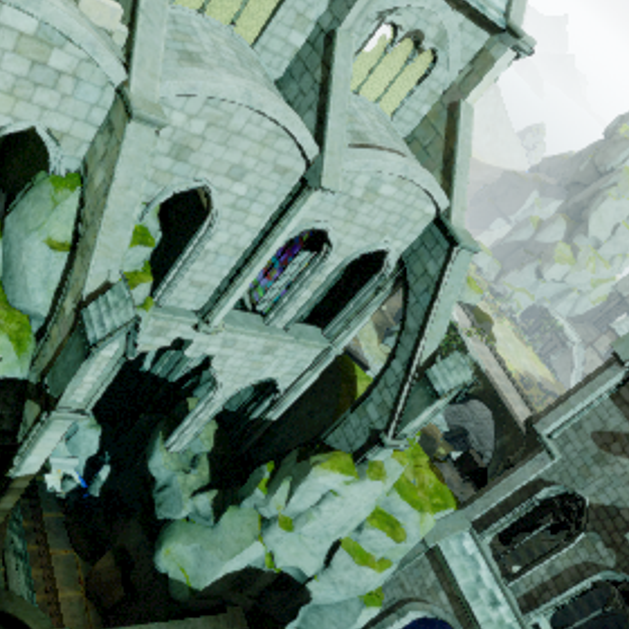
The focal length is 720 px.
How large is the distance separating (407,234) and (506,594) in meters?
13.3

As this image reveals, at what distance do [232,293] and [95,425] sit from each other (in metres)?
17.8

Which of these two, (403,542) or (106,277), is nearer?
(106,277)

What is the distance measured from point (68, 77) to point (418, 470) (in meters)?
19.0

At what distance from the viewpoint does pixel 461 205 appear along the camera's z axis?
24.0 metres

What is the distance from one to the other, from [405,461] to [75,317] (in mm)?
13824

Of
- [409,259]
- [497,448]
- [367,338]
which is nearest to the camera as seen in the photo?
[409,259]

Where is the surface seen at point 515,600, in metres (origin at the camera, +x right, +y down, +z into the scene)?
(7.13, 10.32, 25.56)

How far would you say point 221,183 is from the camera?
63.7 ft

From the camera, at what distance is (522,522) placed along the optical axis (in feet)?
95.5

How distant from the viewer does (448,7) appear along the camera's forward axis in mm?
22429

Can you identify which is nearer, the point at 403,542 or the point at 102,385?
the point at 102,385

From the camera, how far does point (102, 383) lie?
15986 millimetres

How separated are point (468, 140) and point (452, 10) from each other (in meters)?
3.96

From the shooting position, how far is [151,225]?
769 inches

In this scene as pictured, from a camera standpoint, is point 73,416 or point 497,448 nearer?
point 73,416

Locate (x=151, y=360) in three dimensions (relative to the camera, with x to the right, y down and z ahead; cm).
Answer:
(-838, 245, 3609)

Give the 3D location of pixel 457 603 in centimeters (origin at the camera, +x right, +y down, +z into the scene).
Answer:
(524, 1081, 2643)

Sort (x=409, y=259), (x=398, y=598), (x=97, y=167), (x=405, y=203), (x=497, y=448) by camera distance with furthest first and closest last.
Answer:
(x=497, y=448) → (x=398, y=598) → (x=409, y=259) → (x=405, y=203) → (x=97, y=167)

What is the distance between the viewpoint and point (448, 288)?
77.6ft

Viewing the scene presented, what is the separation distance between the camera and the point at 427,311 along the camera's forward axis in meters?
23.7

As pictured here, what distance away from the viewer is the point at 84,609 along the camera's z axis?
3124 centimetres

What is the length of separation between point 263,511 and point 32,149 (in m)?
18.7
